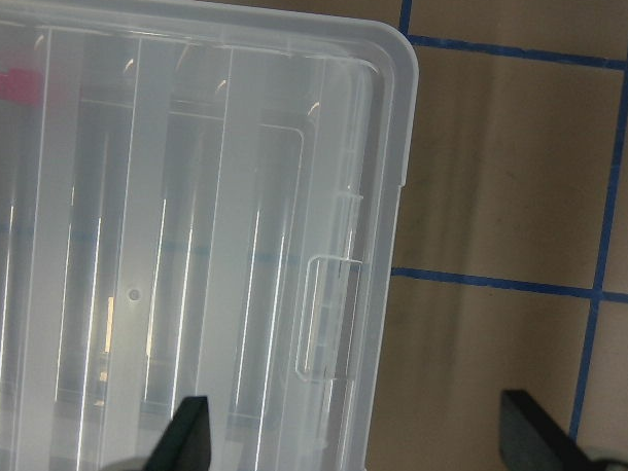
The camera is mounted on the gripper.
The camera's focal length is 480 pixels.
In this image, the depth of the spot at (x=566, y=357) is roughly fifty-one centimetres.
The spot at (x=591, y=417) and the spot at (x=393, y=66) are forty-four centimetres apart.
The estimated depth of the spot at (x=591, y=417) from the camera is fifty-one centimetres.
